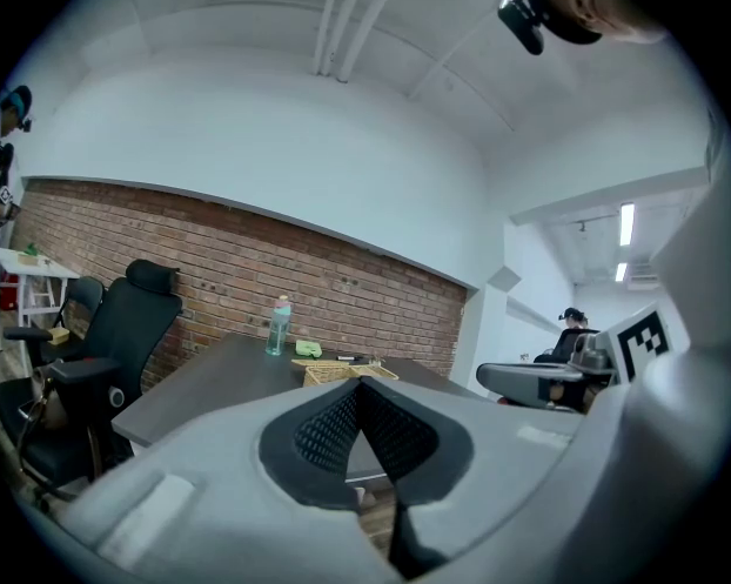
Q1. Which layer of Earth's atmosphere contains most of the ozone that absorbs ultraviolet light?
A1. The stratosphere contains most of Earth's ozone.

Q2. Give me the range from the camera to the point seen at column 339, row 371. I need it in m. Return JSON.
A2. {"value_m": 0.525}

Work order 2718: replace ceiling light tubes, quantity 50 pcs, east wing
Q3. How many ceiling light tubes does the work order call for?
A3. 50 pcs

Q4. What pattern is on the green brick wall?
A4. The bricks are reddish-brown, not green

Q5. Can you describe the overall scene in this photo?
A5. A wide-angle view from a gripper shows a room with a reddish-brown brick wall below a white upper wall. A dark table holds a bottle, a woven-looking basket and a small green item, with a black office chair to the left. People wearing headgear are visible at the far left and in the background on the right.

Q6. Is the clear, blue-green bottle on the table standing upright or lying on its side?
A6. Standing upright

